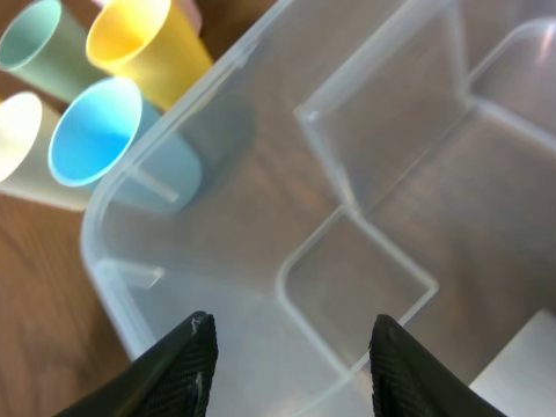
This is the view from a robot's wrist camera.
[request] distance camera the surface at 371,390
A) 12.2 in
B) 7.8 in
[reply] B)
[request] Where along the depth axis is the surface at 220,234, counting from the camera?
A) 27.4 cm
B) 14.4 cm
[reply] A)
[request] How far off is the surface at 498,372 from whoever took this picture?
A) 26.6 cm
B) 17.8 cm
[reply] B)
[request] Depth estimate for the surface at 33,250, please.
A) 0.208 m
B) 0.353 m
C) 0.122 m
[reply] B)
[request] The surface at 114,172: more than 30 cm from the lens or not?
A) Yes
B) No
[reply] B)
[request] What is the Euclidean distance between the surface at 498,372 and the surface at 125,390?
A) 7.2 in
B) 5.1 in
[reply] A)
